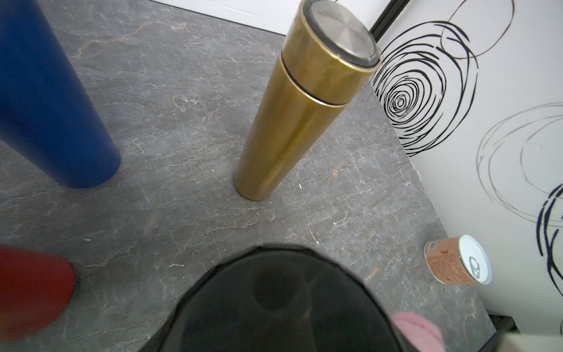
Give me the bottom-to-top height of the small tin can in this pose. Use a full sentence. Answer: The small tin can stands 62 mm high.
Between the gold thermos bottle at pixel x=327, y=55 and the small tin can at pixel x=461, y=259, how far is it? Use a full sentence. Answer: The segment joining the small tin can at pixel x=461, y=259 and the gold thermos bottle at pixel x=327, y=55 has a length of 402 mm.
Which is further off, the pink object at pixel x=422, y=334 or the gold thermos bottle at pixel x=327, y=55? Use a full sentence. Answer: Of the pink object at pixel x=422, y=334 and the gold thermos bottle at pixel x=327, y=55, the one with the larger depth is the pink object.
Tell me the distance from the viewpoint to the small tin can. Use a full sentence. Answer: The depth at the small tin can is 329 mm.
